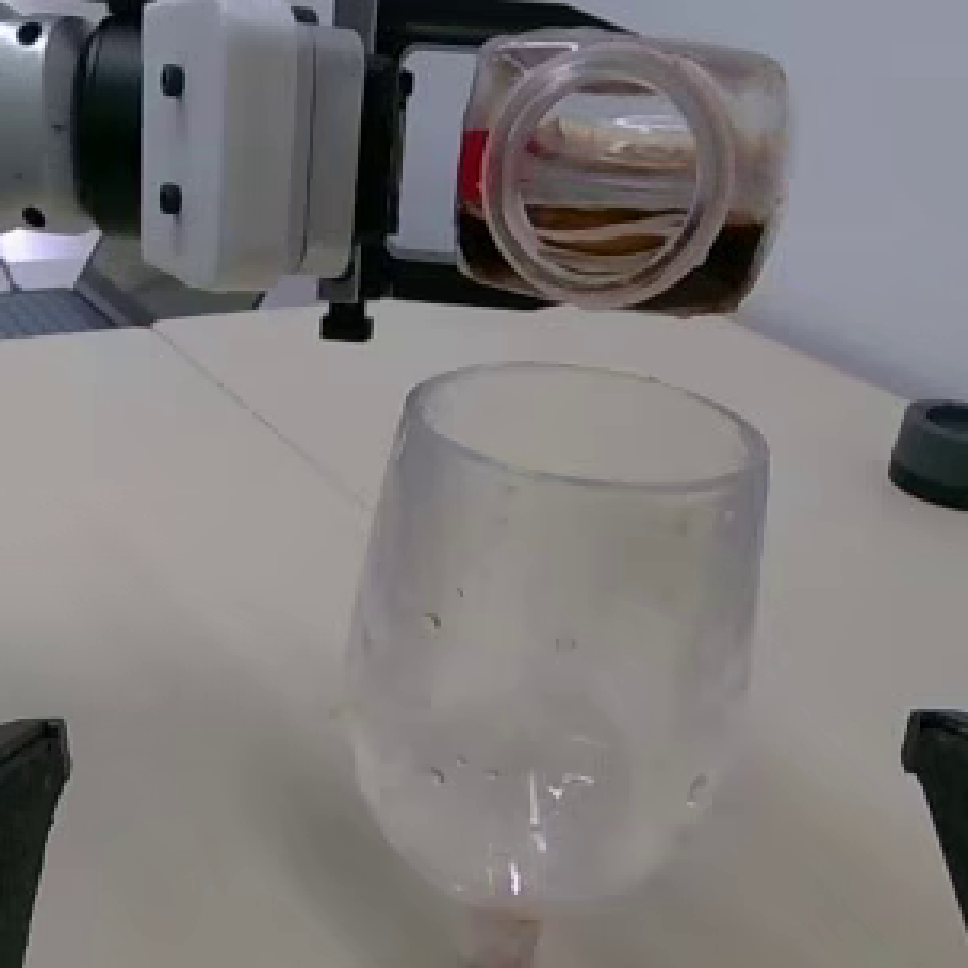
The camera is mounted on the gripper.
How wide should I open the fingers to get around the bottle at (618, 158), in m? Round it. It's about 0.06 m across.
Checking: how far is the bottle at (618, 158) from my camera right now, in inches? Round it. It's roughly 8 in from the lens.
